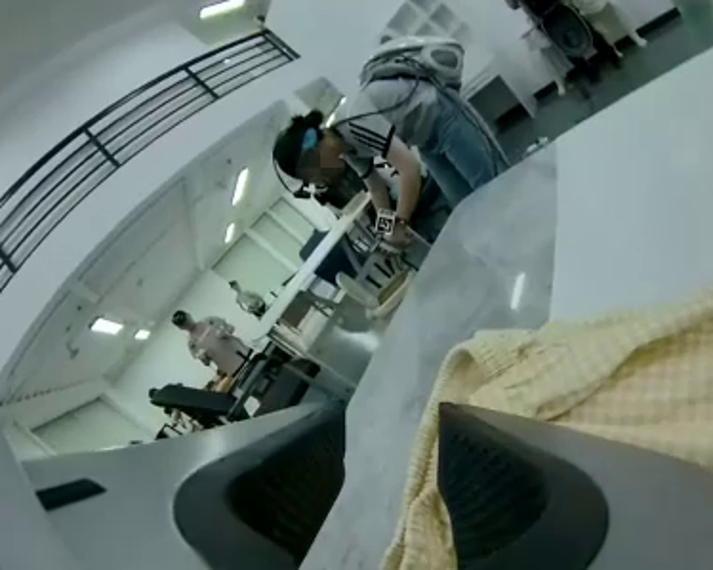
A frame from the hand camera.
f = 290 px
viewer distance to the point at (399, 349) ... 1.0 feet
the point at (471, 77) distance from lens ... 8.3 feet
more remote of the point at (203, 52) and the point at (296, 136) ... the point at (203, 52)
the point at (527, 56) camera range ... 7.1 feet
closer one (the point at (368, 298), the point at (433, 119)) ... the point at (433, 119)
